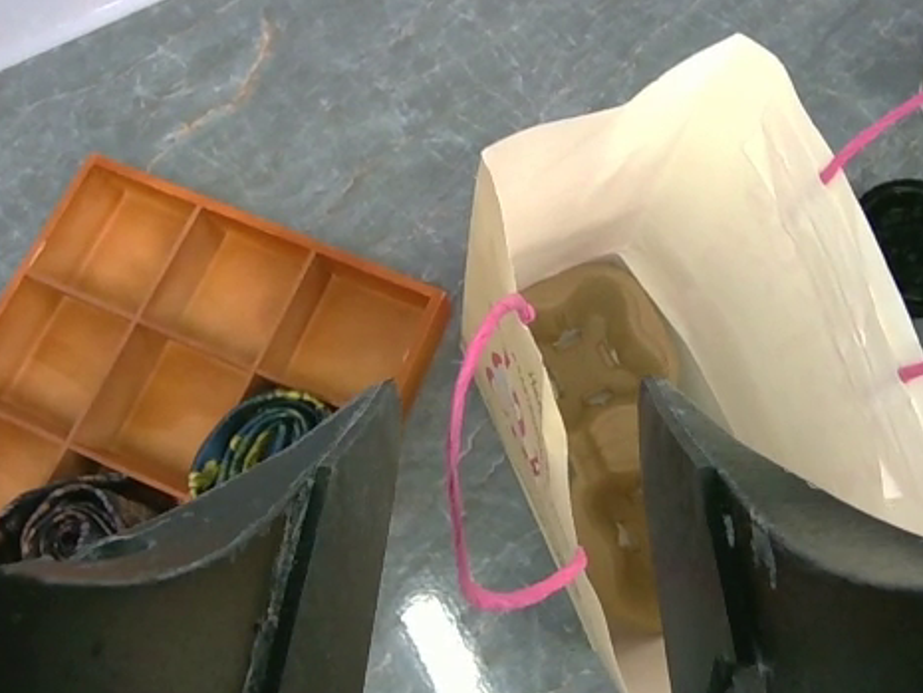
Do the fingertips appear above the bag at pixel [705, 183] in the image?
No.
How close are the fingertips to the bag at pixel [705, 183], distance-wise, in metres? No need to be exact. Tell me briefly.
Measured at the fingertips, my distance to the bag at pixel [705, 183] is 0.22 m.
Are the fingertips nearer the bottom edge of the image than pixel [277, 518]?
No.
